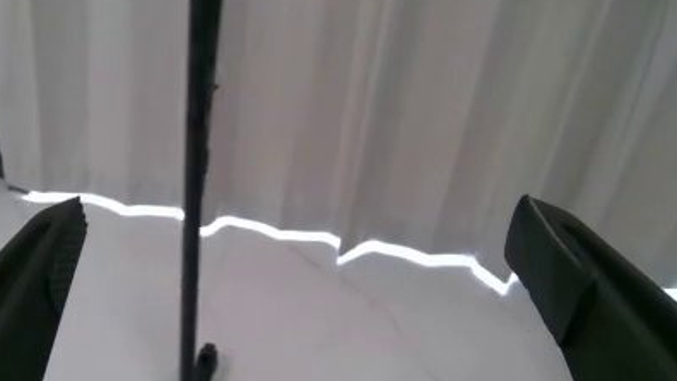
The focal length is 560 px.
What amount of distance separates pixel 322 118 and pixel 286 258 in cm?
37.2

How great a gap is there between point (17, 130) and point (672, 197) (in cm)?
170.3

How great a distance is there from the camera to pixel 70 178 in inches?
60.03

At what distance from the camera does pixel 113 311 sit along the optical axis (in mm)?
1125

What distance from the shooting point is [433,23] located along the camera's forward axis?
4.465 feet

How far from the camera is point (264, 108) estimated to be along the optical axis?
4.759 feet

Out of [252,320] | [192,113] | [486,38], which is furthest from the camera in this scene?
[486,38]

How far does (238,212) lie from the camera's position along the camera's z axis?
1.569 m

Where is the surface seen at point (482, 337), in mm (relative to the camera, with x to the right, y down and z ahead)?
(324, 338, 1315)

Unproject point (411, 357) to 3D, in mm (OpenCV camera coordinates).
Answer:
(151, 357, 1200)

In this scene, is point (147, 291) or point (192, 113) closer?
point (192, 113)

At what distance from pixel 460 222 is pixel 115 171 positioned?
38.18 inches

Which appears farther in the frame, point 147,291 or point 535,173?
point 535,173

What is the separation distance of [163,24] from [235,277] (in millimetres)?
644

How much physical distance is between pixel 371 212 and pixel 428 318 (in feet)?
1.138

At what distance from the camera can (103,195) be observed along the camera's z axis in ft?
5.074

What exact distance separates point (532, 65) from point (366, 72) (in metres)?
0.379

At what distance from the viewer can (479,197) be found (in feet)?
5.102

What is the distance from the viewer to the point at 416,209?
5.138ft

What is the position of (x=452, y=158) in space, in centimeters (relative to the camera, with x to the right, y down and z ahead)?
(28.2, -8.0, 149.2)

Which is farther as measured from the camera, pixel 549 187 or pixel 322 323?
pixel 549 187

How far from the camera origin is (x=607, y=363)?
0.175 meters

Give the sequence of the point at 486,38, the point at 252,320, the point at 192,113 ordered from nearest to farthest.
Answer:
the point at 192,113
the point at 252,320
the point at 486,38
